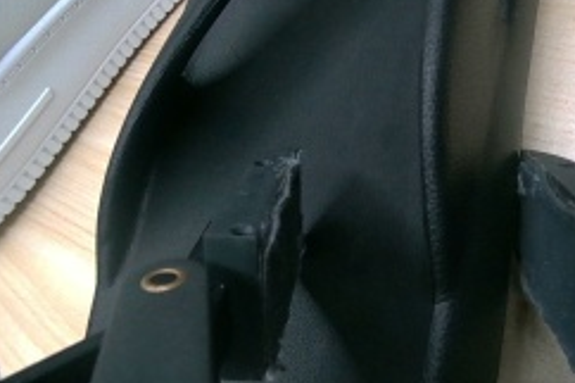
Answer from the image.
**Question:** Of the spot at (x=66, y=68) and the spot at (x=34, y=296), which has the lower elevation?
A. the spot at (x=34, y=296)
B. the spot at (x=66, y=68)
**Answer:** A. the spot at (x=34, y=296)

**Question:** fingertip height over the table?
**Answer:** 0.016m

